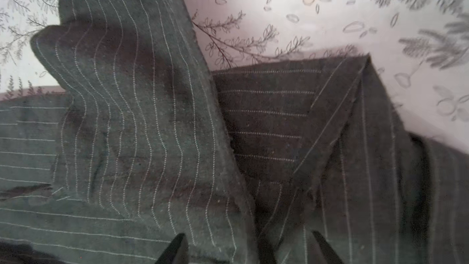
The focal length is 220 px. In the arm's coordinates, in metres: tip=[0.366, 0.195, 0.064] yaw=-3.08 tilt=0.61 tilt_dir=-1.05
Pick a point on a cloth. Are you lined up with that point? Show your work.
Cloth: pixel (279, 152)
Going straight down, the gripper lands at: (263, 218)
Error right in the image ≈ 0.009 m
Error up in the image ≈ 0.035 m
Image right, in the arm's axes = (cos(yaw), sin(yaw)) = (cos(-3.08), sin(-3.08)) = (-0.998, -0.062)
Image up, in the arm's axes = (-sin(yaw), cos(yaw)) = (0.062, -0.998)
Move = error right × image right + error up × image up = 0.009 × (-0.998, -0.062) + 0.035 × (0.062, -0.998) = (-0.007, -0.035) m
Target = tip + move = (0.366, 0.195) + (-0.007, -0.035) = (0.359, 0.160) m
Length of the move = √((-0.007)² + (-0.035)²) = 0.036 m
Lined up (within 0.02 m)? 0.036 ≥ 0.02, so no
